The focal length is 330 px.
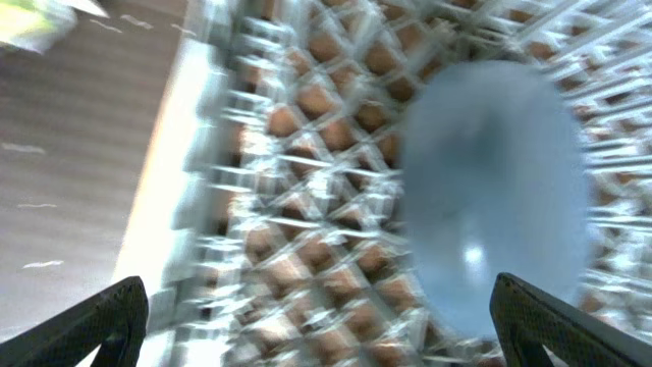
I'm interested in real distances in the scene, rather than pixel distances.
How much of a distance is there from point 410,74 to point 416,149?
0.15 m

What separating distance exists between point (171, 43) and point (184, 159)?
0.457 feet

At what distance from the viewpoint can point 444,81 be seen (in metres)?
0.20

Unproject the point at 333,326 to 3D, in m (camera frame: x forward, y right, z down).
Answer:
(0.065, 0.002, 0.029)

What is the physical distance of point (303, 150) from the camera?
29.9 centimetres

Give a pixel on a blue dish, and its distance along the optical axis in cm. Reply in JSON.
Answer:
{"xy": [494, 194], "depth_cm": 17.9}

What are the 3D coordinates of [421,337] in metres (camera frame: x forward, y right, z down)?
(0.305, 0.091, 0.145)

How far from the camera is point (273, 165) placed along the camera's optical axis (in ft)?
0.96

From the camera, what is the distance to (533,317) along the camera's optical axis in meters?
0.08

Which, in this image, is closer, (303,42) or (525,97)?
(525,97)

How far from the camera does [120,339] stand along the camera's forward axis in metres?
0.09

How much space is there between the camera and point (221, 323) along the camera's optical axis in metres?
0.28

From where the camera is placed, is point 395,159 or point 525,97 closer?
point 525,97

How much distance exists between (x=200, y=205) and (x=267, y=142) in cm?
7.9

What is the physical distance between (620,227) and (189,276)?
0.41 meters

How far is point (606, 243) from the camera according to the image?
32.5cm

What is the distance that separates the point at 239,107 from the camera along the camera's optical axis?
291 millimetres

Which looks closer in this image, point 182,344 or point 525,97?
point 525,97
